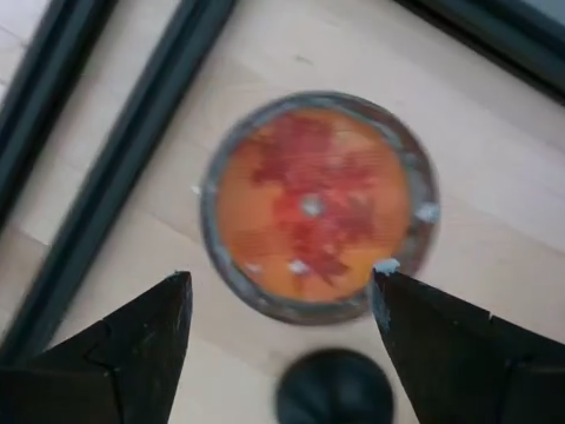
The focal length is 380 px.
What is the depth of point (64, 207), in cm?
21.1
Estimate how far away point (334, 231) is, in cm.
14.2
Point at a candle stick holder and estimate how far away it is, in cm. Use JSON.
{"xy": [334, 389], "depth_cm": 21.4}
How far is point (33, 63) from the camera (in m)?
0.184
